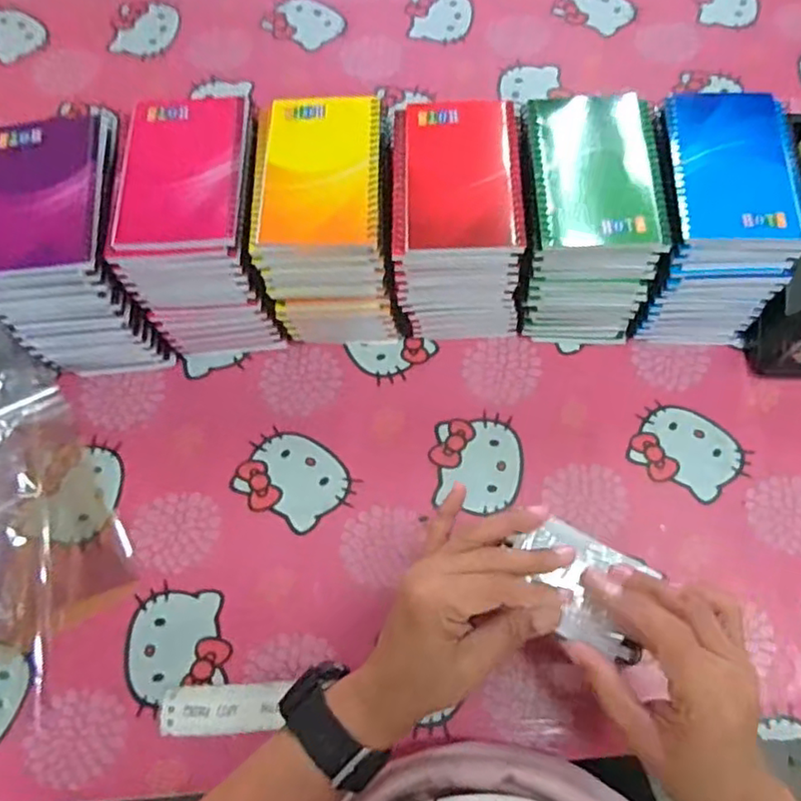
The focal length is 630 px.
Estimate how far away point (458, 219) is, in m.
0.465
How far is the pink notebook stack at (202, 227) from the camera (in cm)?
51.0
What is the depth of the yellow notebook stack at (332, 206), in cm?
51.0
